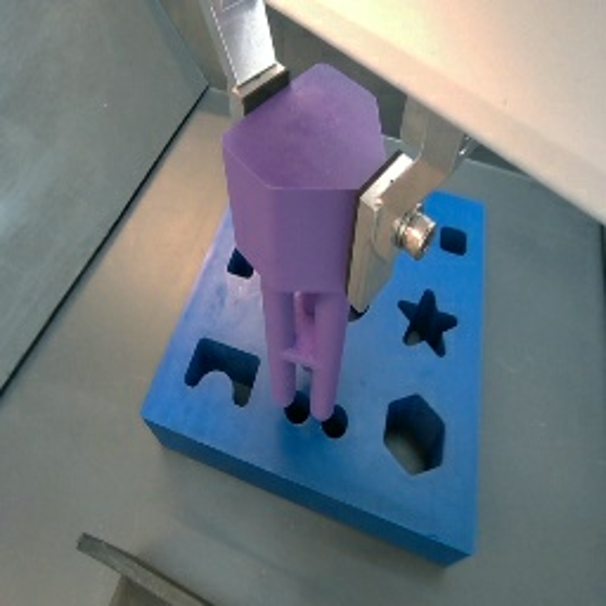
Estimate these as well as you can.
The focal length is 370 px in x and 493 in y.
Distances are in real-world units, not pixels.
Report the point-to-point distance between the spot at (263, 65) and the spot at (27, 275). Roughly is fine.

Just about 319 millimeters.

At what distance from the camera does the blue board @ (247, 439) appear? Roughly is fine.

It's 250 millimeters away.

